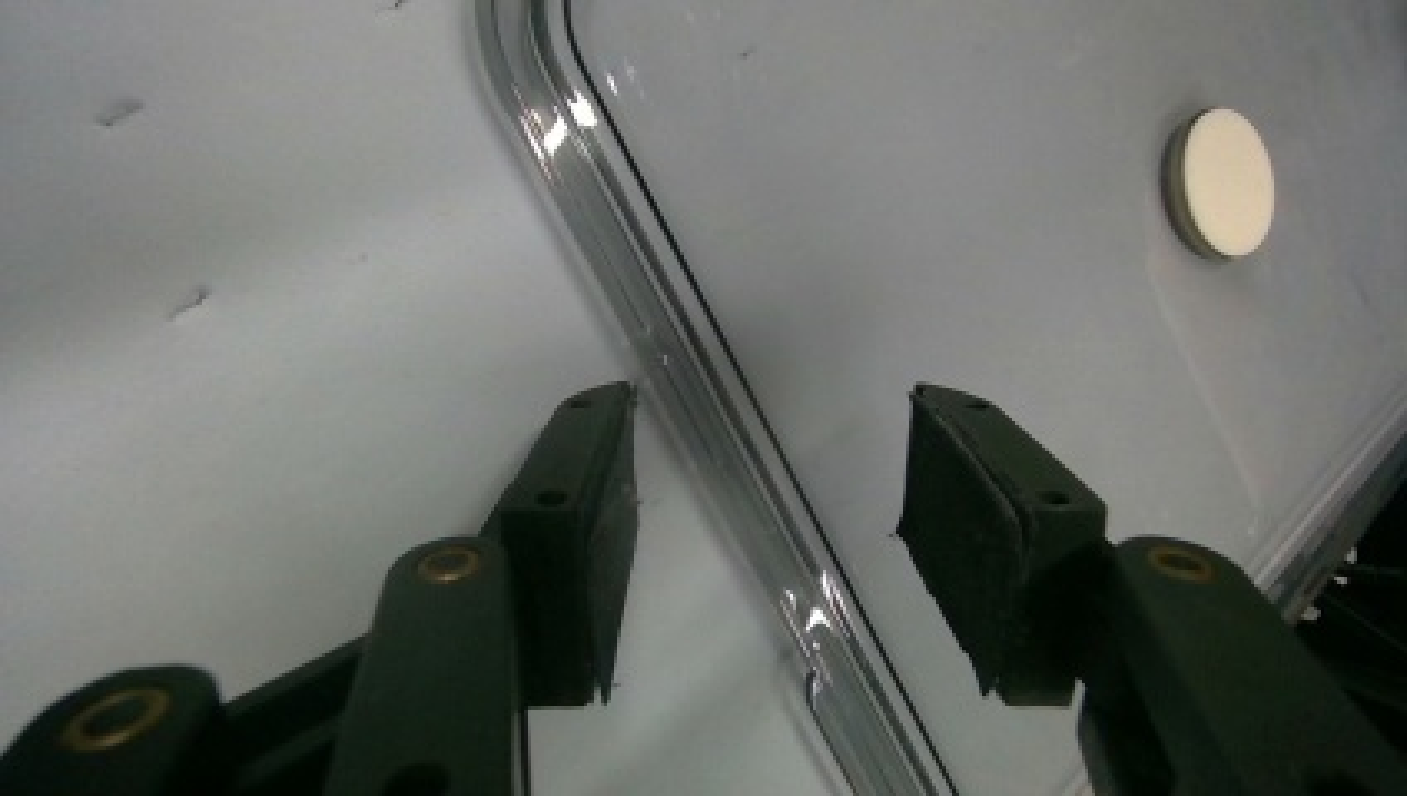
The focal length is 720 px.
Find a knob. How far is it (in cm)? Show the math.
Location: (1222, 184)
Endpoints: (1219, 107), (1219, 257)
Apparent span = 257 − 107 = 150 px
True span ≈ 3.6 cm
Distance from the camera = focal length × true span ÷ apparent span = 720 × 3.6 ÷ 150 = 17.3 cm
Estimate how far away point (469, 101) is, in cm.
10.0
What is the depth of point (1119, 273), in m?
0.160
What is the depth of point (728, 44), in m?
0.118
